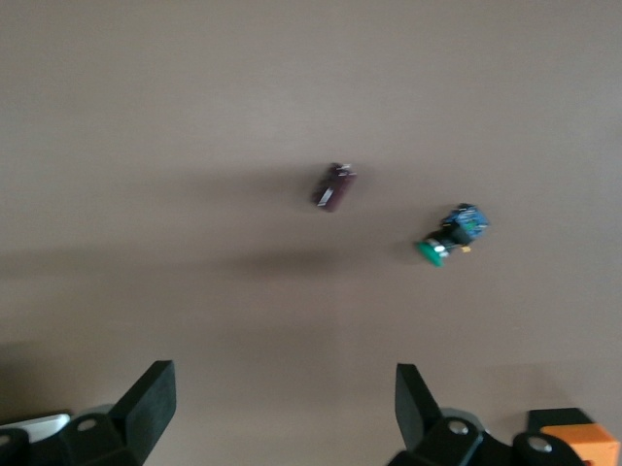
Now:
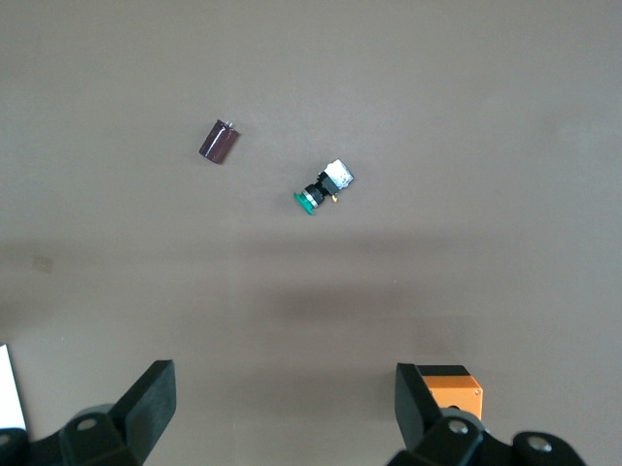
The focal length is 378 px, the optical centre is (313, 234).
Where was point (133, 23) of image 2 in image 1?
[227, 45]
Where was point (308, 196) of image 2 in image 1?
[439, 247]
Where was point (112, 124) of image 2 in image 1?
[202, 167]
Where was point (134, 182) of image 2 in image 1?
[229, 233]
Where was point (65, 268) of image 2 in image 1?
[149, 330]
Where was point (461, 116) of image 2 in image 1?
[602, 152]
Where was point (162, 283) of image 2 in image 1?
[262, 342]
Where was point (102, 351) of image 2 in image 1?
[193, 415]
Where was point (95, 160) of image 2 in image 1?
[182, 210]
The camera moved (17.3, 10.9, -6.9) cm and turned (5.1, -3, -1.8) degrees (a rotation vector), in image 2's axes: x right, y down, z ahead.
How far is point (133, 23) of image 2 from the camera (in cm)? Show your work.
Match in image 1: (227, 45)
Lens distortion: small
Corrected for the turn = (227, 45) rotated by (-5.1, 3, 1.8) degrees = (256, 85)
Shift in x = 256 − 133 = 123 px
Pixels from centre = 256 − 313 = -57 px
Depth = (focal length × move right − pixels from centre × move ahead) / shift = (378 × 17.3 − (-57) × (-6.9)) / 123 = (6539.4 − 393.3) / 123 = 6146.1 / 123 = 50.0 cm
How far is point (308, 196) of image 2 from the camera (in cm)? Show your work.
Match in image 1: (439, 247)
Lens distortion: small
Corrected for the turn = (439, 247) rotated by (-5.1, 3, 1.8) degrees = (461, 286)
Shift in x = 461 − 308 = 153 px
Pixels from centre = 461 − 313 = 148 px
Depth = (focal length × move right − pixels from centre × move ahead) / shift = (378 × 17.3 − 148 × (-6.9)) / 153 = (6539.4 − (-1021.2)) / 153 = 7560.6 / 153 = 49.4 cm
